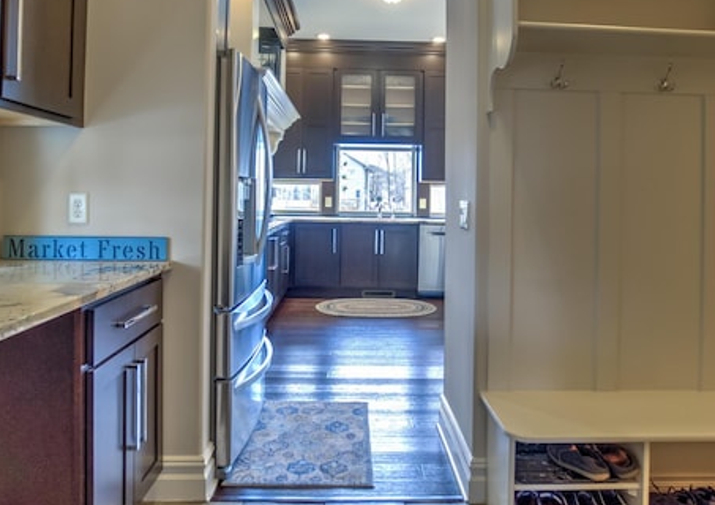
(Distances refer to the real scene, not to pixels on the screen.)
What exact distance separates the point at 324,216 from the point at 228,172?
4.31 metres

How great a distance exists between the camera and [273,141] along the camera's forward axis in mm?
3970

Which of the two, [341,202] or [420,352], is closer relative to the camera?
[420,352]

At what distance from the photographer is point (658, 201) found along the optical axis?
6.79 ft

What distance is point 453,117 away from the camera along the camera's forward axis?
7.75 feet

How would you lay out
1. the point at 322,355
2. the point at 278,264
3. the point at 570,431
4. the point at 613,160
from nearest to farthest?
the point at 570,431 < the point at 613,160 < the point at 322,355 < the point at 278,264

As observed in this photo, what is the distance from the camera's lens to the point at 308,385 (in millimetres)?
3170

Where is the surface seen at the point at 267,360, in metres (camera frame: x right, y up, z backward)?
(-0.44, -0.53, -2.56)

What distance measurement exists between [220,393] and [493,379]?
1.06m

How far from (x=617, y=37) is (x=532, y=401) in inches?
52.5

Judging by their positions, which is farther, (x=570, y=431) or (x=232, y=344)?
(x=232, y=344)

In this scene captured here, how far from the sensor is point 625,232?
207cm

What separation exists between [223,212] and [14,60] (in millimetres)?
814

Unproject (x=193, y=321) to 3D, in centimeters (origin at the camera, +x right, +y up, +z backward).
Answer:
(-61, -25, -191)

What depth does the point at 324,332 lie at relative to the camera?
4.41 m

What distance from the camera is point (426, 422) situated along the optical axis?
2.68 m

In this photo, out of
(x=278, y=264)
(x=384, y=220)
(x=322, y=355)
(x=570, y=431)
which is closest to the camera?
(x=570, y=431)

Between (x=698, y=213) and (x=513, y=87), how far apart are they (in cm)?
89

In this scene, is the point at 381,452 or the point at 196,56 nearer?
the point at 196,56

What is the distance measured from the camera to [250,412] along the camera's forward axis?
235 cm

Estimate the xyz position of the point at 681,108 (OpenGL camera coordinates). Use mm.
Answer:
(1251, 562, -2051)

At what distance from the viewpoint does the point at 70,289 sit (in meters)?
1.37

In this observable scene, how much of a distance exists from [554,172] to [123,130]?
1.63 m
